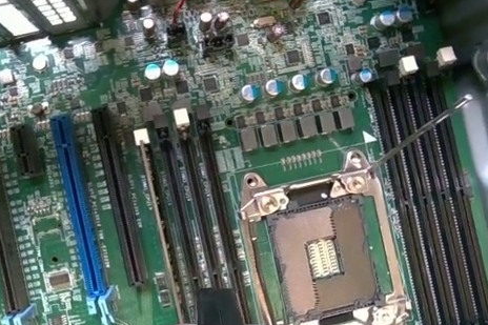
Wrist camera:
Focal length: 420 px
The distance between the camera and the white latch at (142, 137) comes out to nineteen centimetres.
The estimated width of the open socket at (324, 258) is five centimetres.
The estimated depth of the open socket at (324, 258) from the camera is twenty-two centimetres.
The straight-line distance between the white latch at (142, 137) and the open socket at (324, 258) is eleven centimetres.
